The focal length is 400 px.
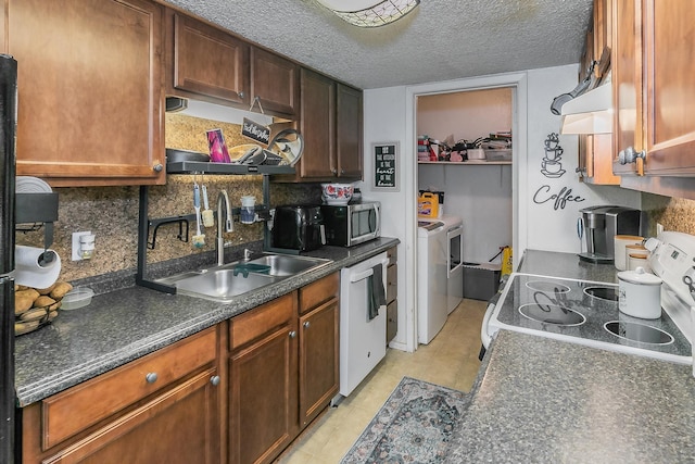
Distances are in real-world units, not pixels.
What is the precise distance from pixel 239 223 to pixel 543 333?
180 centimetres

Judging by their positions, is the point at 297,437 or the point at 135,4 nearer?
the point at 135,4

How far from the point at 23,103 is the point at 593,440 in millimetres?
1720

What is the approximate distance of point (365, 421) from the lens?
2.29m

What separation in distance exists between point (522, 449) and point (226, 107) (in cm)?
193

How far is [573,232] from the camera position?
2580 millimetres

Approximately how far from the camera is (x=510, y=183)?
439 cm

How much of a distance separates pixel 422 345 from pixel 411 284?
1.85 ft

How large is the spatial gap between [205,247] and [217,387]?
0.90 metres

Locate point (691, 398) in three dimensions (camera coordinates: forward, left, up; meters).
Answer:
(0.88, -0.77, -0.37)

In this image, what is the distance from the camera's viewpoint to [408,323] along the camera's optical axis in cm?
321

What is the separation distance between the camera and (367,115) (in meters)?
3.23

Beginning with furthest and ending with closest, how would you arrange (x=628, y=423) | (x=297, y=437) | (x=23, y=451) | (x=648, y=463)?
(x=297, y=437) > (x=23, y=451) > (x=628, y=423) > (x=648, y=463)

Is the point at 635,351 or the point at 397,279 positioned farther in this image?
the point at 397,279

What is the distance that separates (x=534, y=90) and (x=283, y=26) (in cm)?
171

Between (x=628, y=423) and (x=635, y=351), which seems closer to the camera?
(x=628, y=423)

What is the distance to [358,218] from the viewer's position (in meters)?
2.88

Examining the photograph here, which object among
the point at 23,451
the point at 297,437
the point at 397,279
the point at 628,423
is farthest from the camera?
the point at 397,279

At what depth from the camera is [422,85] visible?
9.80ft

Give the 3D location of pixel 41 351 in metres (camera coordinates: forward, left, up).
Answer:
(1.14, 0.88, -0.34)

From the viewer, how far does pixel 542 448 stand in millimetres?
723

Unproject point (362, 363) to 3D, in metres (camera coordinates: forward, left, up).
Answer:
(2.60, -0.10, -0.86)

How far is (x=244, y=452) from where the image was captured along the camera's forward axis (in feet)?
5.49
